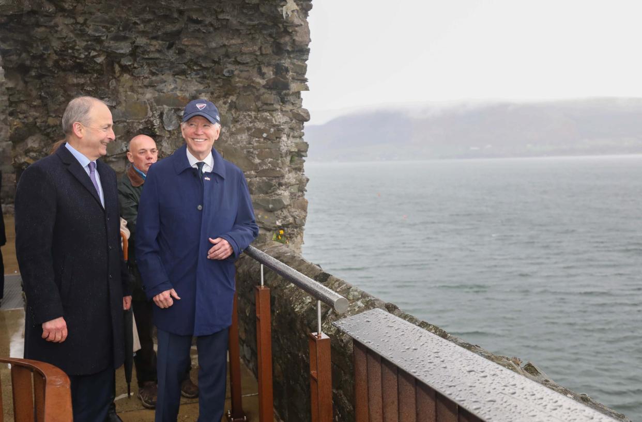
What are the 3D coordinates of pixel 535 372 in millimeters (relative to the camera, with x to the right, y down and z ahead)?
(924, 696, 2564)

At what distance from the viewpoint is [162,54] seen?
556 centimetres

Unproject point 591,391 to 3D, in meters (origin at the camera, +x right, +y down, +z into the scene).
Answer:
(7.13, 4.75, 15.70)

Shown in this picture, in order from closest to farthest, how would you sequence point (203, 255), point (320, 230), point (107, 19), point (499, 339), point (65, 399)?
point (65, 399)
point (203, 255)
point (107, 19)
point (499, 339)
point (320, 230)

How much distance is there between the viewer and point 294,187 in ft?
21.7

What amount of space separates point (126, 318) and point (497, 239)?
4112cm

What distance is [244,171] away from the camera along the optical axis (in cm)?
602

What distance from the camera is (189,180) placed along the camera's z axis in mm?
2977

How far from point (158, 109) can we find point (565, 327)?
19.0 m

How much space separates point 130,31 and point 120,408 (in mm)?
3318

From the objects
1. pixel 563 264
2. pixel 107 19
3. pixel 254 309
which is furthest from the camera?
pixel 563 264

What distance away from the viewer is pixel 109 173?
2.95m

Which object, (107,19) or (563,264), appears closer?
(107,19)

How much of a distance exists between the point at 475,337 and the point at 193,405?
17271 millimetres

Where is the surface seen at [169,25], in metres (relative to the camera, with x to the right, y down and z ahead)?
(-1.38, -1.70, 5.46)

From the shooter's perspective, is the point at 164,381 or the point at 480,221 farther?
the point at 480,221

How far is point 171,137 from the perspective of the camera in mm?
5691

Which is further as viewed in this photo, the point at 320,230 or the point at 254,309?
the point at 320,230

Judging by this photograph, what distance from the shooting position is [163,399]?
3004 mm

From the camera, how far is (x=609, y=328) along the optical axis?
20.9 m

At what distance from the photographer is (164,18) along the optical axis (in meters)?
5.42

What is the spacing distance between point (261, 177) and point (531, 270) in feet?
90.3

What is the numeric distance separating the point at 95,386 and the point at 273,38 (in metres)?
4.00
